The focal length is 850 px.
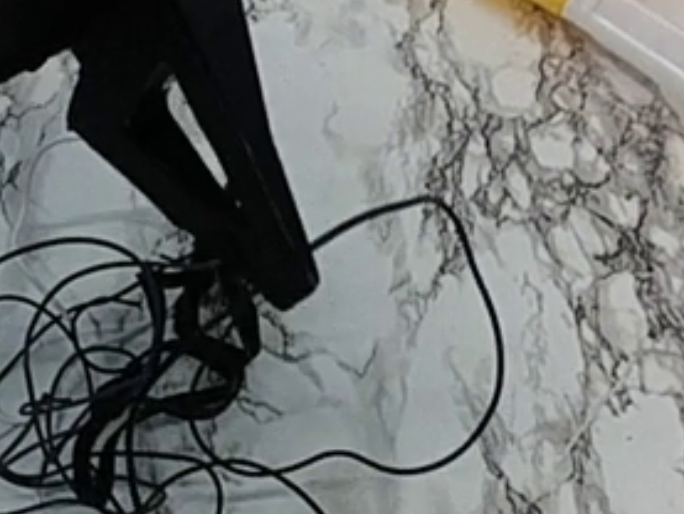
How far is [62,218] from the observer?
372 mm

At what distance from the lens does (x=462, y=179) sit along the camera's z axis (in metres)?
0.391

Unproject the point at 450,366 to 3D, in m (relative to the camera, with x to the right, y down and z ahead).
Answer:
(0.043, 0.043, 0.335)

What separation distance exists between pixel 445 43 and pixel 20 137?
0.738ft

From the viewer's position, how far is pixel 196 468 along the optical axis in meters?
0.306

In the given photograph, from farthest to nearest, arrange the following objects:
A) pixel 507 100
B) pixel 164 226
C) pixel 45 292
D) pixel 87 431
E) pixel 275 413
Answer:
1. pixel 507 100
2. pixel 164 226
3. pixel 45 292
4. pixel 275 413
5. pixel 87 431

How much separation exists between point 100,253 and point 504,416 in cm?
18.4

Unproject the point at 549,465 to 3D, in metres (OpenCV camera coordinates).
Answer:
(0.080, 0.077, 0.312)

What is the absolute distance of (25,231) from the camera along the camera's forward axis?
368mm

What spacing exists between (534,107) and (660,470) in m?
0.191

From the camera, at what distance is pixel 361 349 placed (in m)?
0.338

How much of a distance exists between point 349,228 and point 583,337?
0.110 m

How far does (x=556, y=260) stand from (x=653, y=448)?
92mm

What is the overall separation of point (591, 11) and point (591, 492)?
0.239m

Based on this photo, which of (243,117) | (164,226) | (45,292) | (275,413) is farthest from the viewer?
(164,226)

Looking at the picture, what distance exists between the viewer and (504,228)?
0.376 meters

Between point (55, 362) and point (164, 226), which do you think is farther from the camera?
point (164, 226)

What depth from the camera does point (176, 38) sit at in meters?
0.167

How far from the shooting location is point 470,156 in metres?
0.400

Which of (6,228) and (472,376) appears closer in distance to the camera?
(472,376)

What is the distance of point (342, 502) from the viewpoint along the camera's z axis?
0.301 m

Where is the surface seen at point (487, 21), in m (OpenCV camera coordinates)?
(0.083, -0.131, 0.460)

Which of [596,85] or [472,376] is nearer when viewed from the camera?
[472,376]
